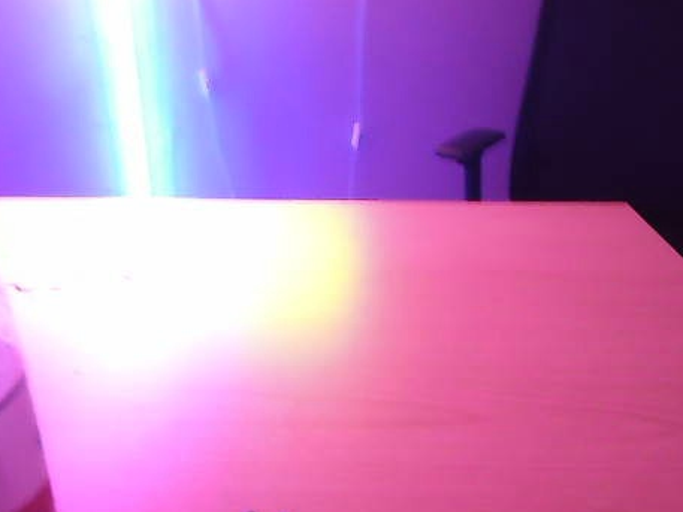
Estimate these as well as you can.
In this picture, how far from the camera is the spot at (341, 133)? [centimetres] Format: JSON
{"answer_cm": 186.9}
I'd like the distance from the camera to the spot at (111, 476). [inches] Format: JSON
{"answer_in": 13.5}
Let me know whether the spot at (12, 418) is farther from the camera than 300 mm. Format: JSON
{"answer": false}
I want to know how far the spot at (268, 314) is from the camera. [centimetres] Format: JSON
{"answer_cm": 50.4}
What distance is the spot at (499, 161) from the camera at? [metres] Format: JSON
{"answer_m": 1.890}
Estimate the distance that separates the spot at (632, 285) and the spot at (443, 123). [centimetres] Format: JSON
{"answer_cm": 135.3}
